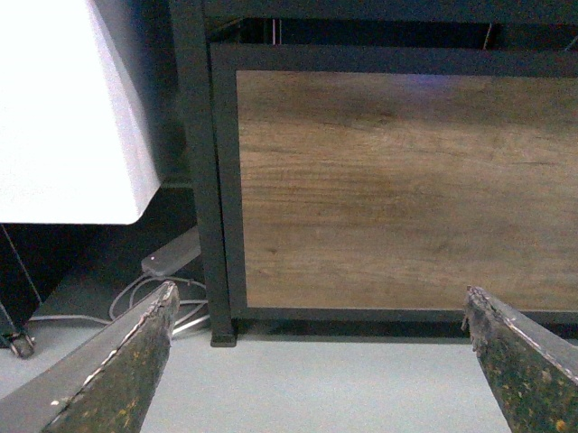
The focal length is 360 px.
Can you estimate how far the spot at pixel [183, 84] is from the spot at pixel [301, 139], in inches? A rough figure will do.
approx 6 in

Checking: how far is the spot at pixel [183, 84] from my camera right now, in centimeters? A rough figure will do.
Looks like 43 cm.

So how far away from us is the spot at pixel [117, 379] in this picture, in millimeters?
71 mm, roughly.

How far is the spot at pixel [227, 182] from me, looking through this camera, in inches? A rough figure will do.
Roughly 19 in.

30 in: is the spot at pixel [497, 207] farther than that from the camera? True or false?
false

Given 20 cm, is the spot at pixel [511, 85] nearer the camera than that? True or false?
false

